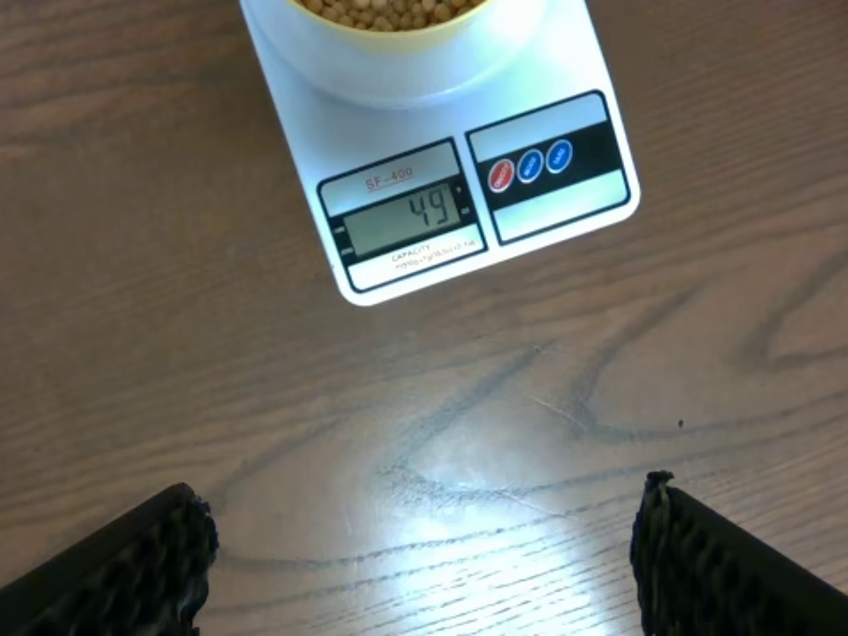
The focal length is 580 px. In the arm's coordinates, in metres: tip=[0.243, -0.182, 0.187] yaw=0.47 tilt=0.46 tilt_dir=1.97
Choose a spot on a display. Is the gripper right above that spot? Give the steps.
Display: pixel (414, 214)
Where the gripper would land: (409, 385)
Error right in the image ≈ 0.002 m
Error up in the image ≈ 0.083 m
Image right, in the arm's axes = (cos(yaw), sin(yaw)) = (cos(0.47), sin(0.47)) = (0.892, 0.453)
Image up, in the arm's axes = (-sin(yaw), cos(yaw)) = (-0.453, 0.892)
Move = error right × image right + error up × image up = 0.002 × (0.892, 0.453) + 0.083 × (-0.453, 0.892) = (-0.036, 0.075) m
New position = tip + move = (0.243, -0.182) + (-0.036, 0.075) = (0.207, -0.107) m
Distance to move = √((-0.036)² + 0.075²) = 0.083 m
Lined up (within 0.02 m)? 0.083 ≥ 0.02, so no
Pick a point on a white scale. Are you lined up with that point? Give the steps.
White scale: pixel (474, 170)
Where the gripper would land: (409, 385)
Error right in the image ≈ 0.029 m
Error up in the image ≈ 0.104 m
Image right, in the arm's axes = (cos(yaw), sin(yaw)) = (cos(0.47), sin(0.47)) = (0.892, 0.453)
Image up, in the arm's axes = (-sin(yaw), cos(yaw)) = (-0.453, 0.892)
Move = error right × image right + error up × image up = 0.029 × (0.892, 0.453) + 0.104 × (-0.453, 0.892) = (-0.021, 0.106) m
New position = tip + move = (0.243, -0.182) + (-0.021, 0.106) = (0.222, -0.076) m
Distance to move = √((-0.021)² + 0.106²) = 0.108 m
Lined up (within 0.02 m)? 0.108 ≥ 0.02, so no
